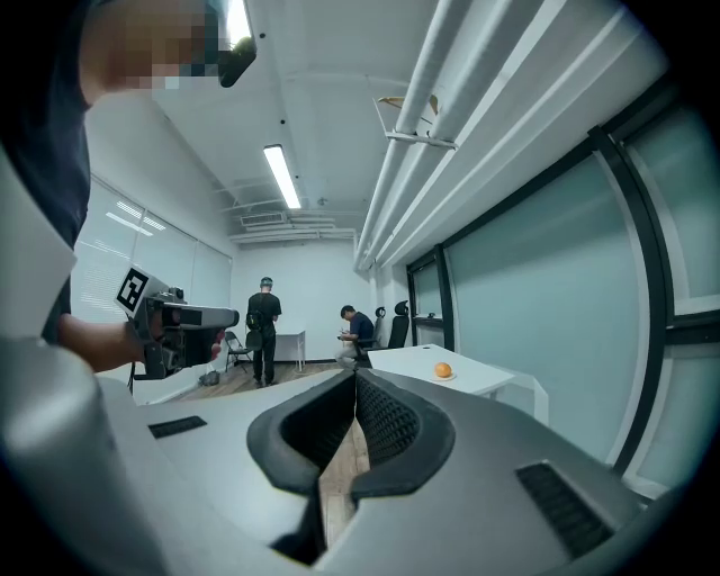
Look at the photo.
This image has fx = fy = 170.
Input: Relative to the camera, is point column 497, row 261 farther off than point column 325, row 188? Reply YES or NO.
Output: NO.
Input: what is distance of point column 289, row 156 to the camera
(Unit: feet) Use a full sentence.
Output: The estimated depth of point column 289, row 156 from the camera is 6.8 ft.
Input: Can you tell how far point column 206, row 282 is from the camera? (Unit: feet) Use a full sentence.
Output: The scene depth at point column 206, row 282 is 8.0 ft.
Input: Please give distance of point column 242, row 317 from point column 206, row 282. (Unit: feet) Use a full sentence.
Output: Taking depth into account, point column 242, row 317 and point column 206, row 282 are 3.7 ft apart.
Input: Between point column 242, row 317 and point column 402, row 308, which is at greater depth? Use a full sentence.
Output: Between point column 242, row 317 and point column 402, row 308, the object deeper in the scene is point column 242, row 317.
Input: How far from the camera would you say point column 395, row 363 is? (Unit: feet) Use a full sentence.
Output: The z-distance from the camera to point column 395, row 363 is 3.4 ft.
